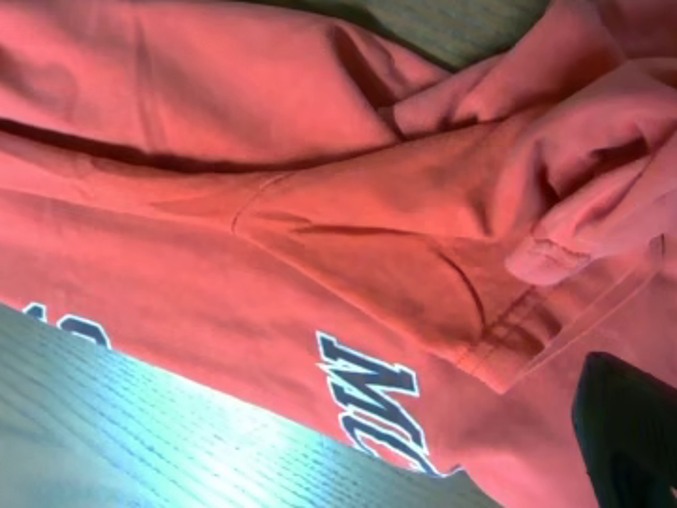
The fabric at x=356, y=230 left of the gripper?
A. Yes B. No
B
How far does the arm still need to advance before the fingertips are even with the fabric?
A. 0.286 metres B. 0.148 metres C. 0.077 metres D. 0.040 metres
B
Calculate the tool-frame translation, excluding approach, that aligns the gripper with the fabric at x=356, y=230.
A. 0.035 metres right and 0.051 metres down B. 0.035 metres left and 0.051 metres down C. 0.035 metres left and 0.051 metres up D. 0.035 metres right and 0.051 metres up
A
